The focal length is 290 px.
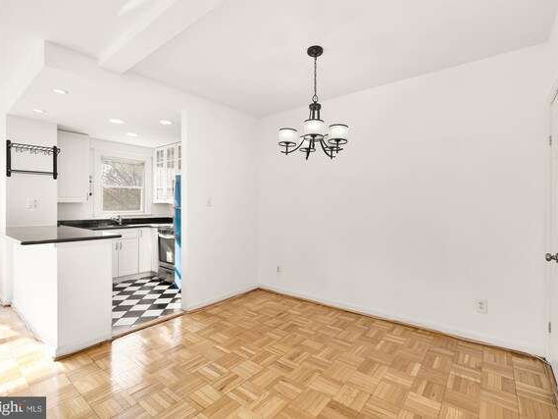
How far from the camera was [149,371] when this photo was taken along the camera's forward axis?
220 cm

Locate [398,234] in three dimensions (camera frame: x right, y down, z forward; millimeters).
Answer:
(1274, 259, 3003)

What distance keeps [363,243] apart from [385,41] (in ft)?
6.58

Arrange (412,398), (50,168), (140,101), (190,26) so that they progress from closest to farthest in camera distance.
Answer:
(412,398), (190,26), (140,101), (50,168)

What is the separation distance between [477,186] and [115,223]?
17.4ft

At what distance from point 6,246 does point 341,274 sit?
4.03m

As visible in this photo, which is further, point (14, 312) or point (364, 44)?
point (14, 312)

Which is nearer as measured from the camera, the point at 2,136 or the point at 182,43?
the point at 182,43

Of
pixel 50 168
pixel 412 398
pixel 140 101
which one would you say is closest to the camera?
pixel 412 398

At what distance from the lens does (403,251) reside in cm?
297

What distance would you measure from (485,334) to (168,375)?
8.82ft

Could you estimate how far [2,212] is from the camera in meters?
3.66

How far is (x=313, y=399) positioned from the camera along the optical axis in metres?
1.87

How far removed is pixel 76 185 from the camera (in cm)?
460

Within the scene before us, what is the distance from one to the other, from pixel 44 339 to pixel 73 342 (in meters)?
0.36

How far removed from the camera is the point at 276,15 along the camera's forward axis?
2.02m

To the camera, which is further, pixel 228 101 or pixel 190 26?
pixel 228 101

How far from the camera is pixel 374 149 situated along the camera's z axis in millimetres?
3171

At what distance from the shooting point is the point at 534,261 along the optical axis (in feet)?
7.52

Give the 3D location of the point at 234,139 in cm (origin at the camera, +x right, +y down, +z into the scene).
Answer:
(-60, -96, 402)

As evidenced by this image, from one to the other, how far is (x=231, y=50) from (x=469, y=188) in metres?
2.45

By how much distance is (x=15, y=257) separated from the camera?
3476 mm

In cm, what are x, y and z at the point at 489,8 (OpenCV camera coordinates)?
(144, -137, 189)
